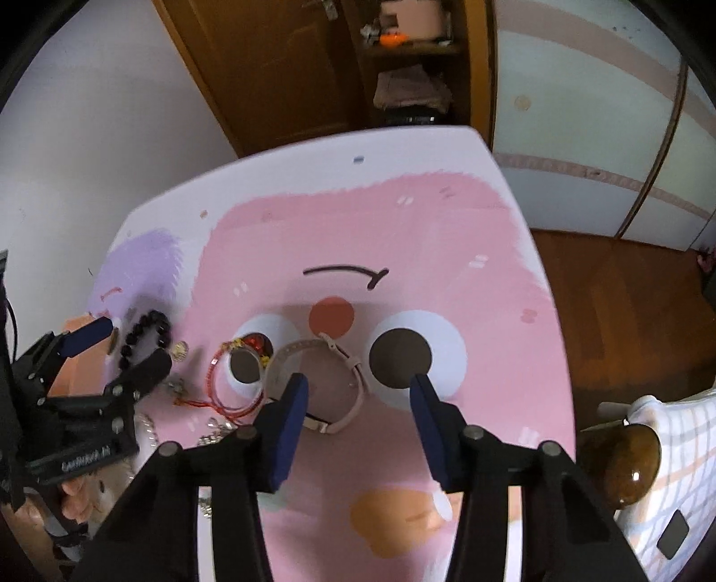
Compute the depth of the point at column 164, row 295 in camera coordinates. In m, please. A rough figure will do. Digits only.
0.25
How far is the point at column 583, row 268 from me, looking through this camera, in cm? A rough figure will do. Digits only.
84
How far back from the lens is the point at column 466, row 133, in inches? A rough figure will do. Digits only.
11
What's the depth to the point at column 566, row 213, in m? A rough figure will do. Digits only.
0.80
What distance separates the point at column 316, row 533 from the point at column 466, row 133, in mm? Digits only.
433
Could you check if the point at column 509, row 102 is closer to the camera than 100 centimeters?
Yep
